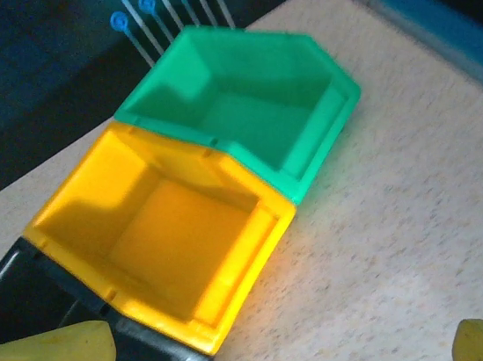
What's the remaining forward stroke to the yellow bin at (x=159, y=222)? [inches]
8.9
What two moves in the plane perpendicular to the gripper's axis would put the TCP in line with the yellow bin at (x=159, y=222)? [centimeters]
left: 11.7, down: 8.6
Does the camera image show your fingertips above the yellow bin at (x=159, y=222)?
no
